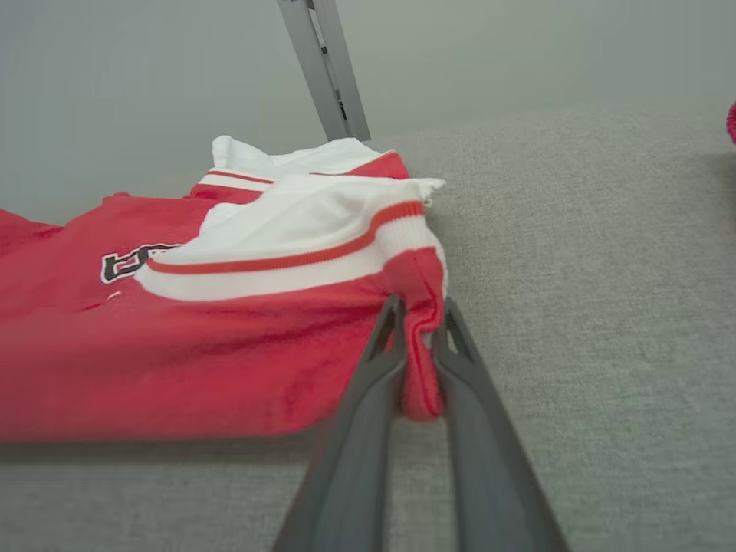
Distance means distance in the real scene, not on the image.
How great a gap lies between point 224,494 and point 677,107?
0.37 meters

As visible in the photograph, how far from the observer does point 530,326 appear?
0.15 meters

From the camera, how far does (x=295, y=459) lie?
14.3 centimetres

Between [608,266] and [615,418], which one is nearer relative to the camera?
[615,418]

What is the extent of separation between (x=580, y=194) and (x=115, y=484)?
0.860 ft

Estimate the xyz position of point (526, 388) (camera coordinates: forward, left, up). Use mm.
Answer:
(135, -59, -42)

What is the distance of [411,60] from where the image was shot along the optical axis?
55.6 cm

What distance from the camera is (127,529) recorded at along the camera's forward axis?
0.14 metres

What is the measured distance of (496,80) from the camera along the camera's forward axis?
0.55 m

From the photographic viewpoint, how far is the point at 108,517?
150 millimetres

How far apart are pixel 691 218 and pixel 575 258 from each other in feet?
0.21

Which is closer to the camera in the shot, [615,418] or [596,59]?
[615,418]

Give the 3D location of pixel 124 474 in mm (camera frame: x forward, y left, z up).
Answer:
(161, 99, -81)

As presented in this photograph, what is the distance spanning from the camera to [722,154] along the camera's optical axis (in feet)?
0.66

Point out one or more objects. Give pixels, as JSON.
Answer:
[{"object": "garment", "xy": [146, 336]}]

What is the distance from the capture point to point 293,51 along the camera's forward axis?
569 mm

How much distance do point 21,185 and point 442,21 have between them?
2.820 feet
